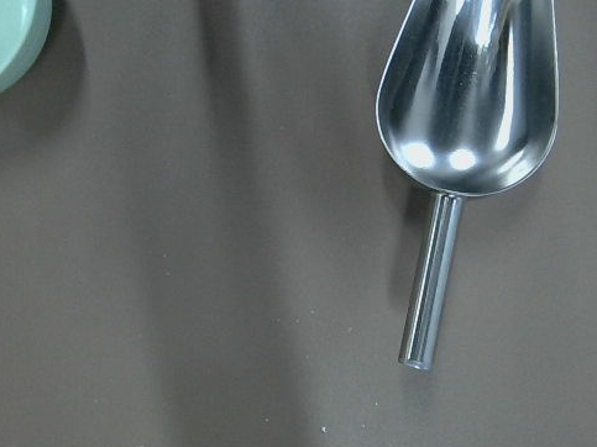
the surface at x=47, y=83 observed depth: 14.6 inches
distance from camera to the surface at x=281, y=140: 14.1 inches
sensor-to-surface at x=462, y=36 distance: 12.9 inches
